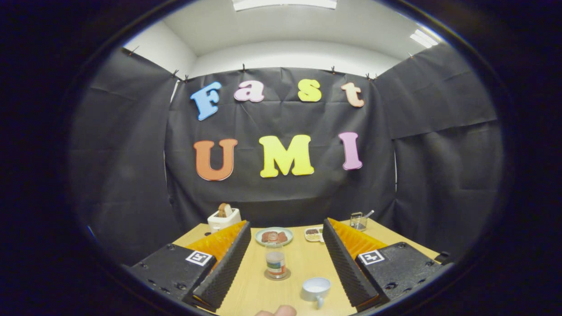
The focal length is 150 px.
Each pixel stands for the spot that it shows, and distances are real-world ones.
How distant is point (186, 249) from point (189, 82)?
4.907 feet

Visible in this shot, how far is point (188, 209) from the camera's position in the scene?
2.785 feet

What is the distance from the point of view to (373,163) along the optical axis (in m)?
0.927

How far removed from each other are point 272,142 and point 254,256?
0.762 meters

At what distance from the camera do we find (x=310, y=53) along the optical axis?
1123mm

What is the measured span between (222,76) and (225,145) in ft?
2.405

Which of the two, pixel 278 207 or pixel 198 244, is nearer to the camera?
pixel 198 244

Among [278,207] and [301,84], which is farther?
[301,84]

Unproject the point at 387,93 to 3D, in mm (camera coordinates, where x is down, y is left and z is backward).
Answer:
(-659, -915, -889)

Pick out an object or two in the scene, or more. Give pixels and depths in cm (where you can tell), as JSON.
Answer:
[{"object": "coloured label", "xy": [276, 262]}, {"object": "light wooden table", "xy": [304, 262], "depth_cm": 42.8}, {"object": "white ceramic cup", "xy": [315, 289]}]

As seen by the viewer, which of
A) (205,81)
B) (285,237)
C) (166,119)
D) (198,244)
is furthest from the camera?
(205,81)

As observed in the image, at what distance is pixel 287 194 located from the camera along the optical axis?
0.893 metres

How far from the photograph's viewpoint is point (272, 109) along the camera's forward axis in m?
0.977

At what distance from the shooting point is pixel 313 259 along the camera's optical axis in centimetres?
44.4

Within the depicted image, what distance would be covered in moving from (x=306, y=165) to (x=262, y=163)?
0.911 ft

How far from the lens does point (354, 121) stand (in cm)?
95.6

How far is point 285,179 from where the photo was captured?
2.991 feet

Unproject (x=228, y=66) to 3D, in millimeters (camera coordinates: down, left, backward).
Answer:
(-1013, 511, -1066)
